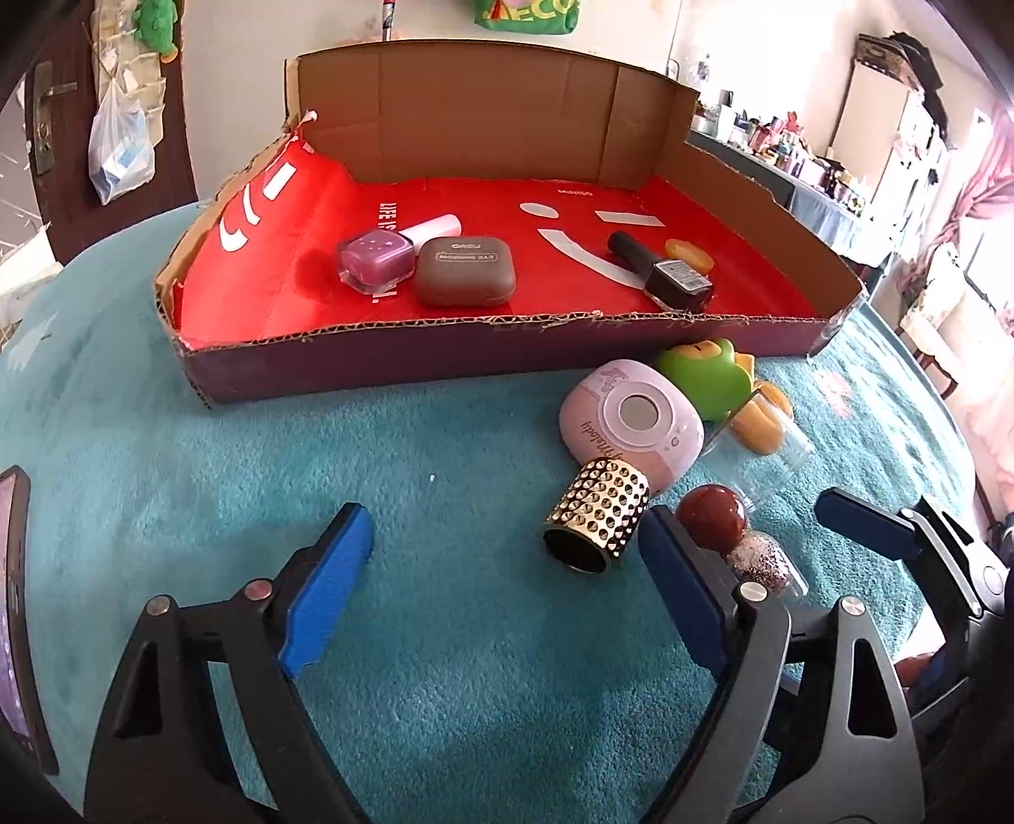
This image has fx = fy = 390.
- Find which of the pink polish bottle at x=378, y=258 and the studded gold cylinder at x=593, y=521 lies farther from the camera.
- The pink polish bottle, I'd say.
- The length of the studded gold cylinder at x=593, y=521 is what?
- I'd say 3.7 centimetres.
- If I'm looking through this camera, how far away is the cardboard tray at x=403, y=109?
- Around 25.7 centimetres.
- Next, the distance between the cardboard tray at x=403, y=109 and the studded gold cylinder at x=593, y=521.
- About 34.1 centimetres.
